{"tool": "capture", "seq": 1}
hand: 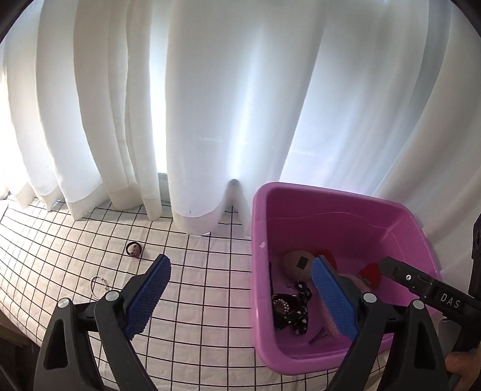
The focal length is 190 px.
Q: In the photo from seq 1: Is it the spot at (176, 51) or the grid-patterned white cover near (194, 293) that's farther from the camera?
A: The grid-patterned white cover near (194, 293)
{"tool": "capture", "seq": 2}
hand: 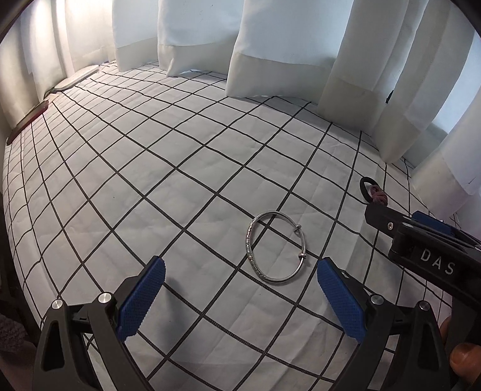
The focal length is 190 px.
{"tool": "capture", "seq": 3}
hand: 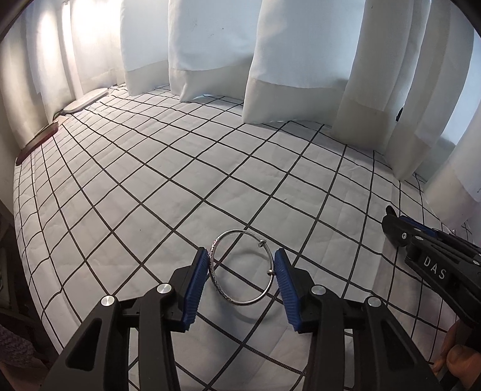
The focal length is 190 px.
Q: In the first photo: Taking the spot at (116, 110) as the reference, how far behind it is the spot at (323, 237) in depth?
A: 8.8 cm
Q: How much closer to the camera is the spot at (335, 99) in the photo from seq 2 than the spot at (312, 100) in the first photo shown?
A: 5.5 cm
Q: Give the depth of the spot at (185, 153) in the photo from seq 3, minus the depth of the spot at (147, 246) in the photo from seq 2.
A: 9.3 cm
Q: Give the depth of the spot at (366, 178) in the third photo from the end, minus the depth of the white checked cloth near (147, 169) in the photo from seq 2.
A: 14.3 cm
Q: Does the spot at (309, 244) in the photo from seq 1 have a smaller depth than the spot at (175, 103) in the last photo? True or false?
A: False
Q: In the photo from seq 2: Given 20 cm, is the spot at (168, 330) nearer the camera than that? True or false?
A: True
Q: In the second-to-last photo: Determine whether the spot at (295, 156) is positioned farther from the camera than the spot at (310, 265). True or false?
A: True
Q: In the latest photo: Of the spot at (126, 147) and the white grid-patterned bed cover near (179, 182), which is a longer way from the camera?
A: The spot at (126, 147)
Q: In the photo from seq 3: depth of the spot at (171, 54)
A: 26.6 cm
